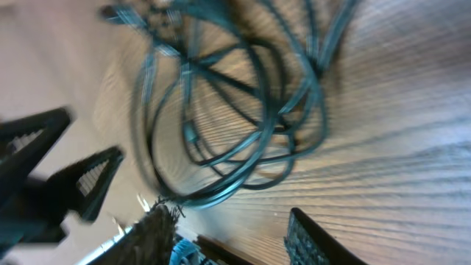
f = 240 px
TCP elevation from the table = 0.079 m.
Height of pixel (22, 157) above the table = 0.132 m.
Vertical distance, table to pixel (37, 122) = 0.114 m.
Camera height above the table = 0.113 m.
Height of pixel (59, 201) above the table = 0.139 m.
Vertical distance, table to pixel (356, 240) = 0.000 m.
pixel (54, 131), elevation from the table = 0.109 m.
